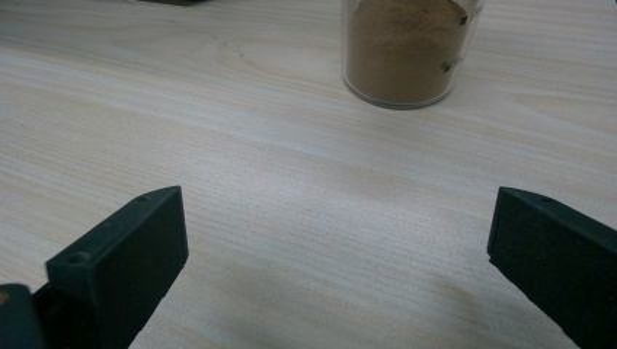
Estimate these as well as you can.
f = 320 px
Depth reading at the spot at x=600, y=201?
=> 0.171m.
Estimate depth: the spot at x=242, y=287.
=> 0.155m.
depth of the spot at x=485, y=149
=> 0.198m.
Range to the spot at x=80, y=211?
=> 0.189m.
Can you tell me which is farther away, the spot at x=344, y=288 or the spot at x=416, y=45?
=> The spot at x=416, y=45.
